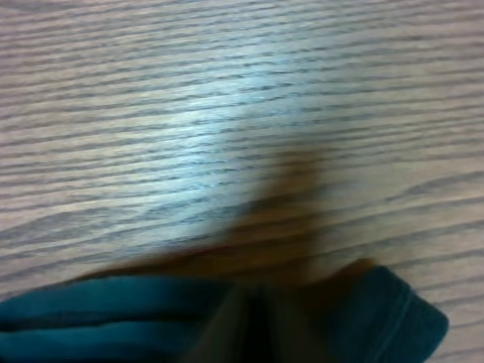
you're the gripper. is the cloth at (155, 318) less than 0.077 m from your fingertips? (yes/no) yes
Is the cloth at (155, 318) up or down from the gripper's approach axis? down
